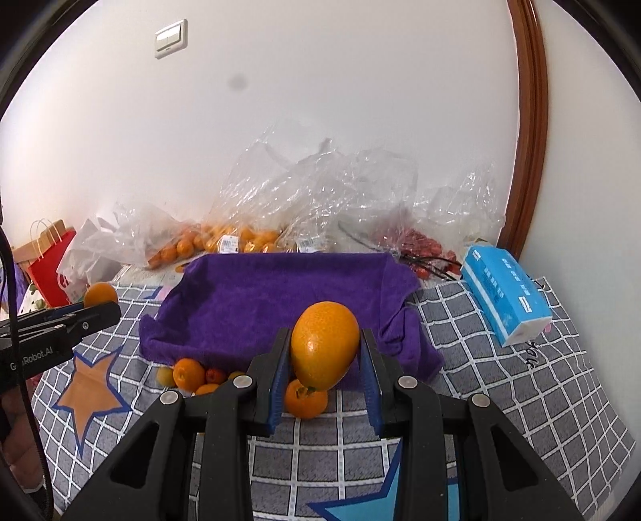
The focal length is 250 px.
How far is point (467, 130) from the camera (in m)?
0.393
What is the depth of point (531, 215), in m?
0.424
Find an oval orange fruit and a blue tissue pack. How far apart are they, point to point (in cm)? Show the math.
Oval orange fruit: at (325, 335), depth ≈ 10.1 cm
Blue tissue pack: at (517, 311), depth ≈ 23.6 cm
Difference in the image plane ≈ 23.9 cm
Depth difference = 23.6 - 10.1 = 13.5 cm
Total distance = √(difference in the image plane² + depth difference²) = √(23.9² + 13.5²) = 27.4 cm
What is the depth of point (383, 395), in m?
0.069
